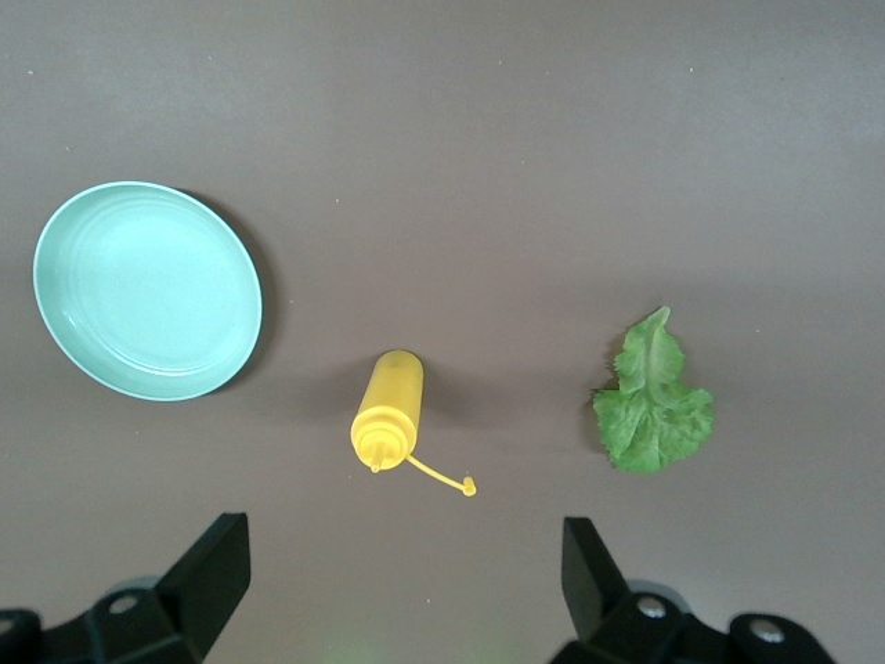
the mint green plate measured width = 7.8 inches
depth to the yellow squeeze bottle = 14.7 inches
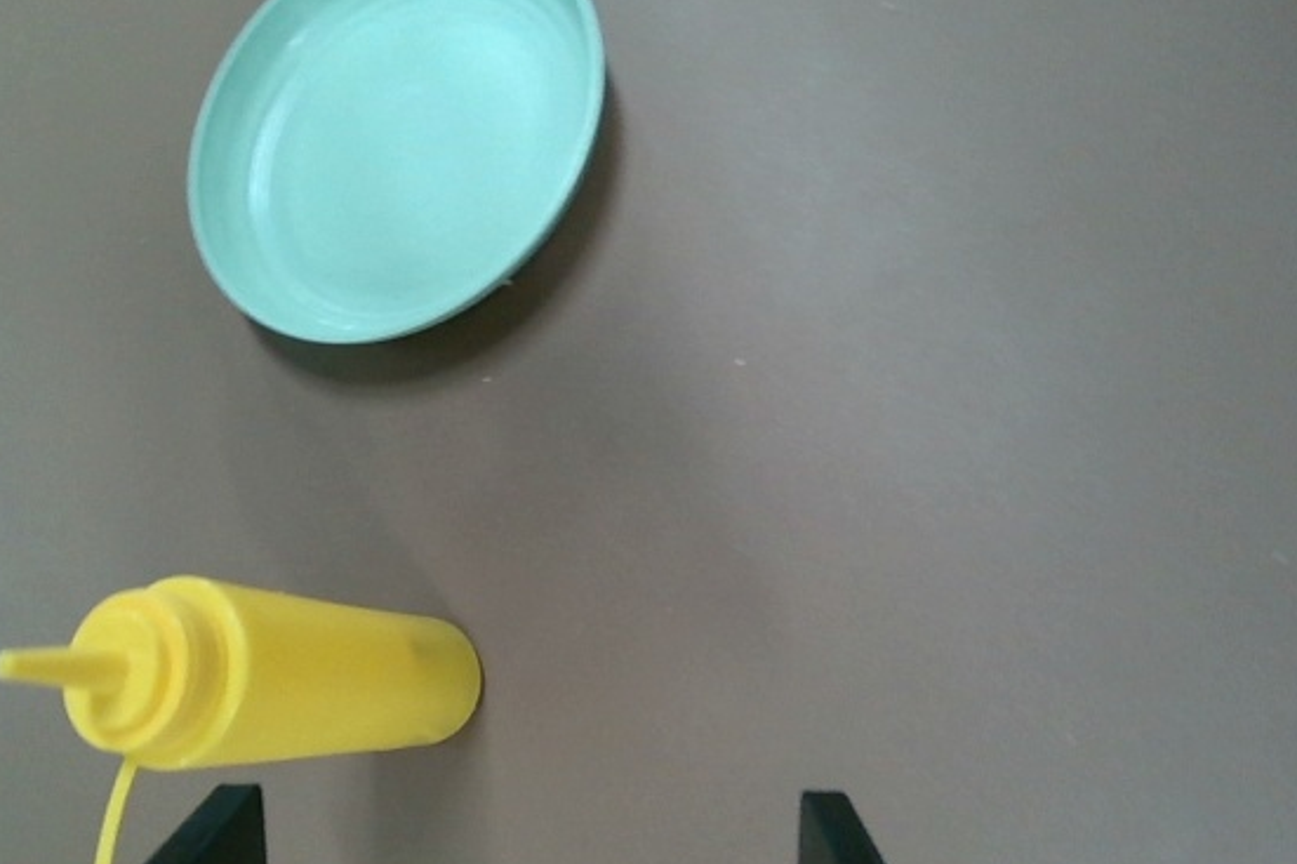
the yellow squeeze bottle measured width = 1.8 inches
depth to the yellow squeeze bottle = 8.3 inches
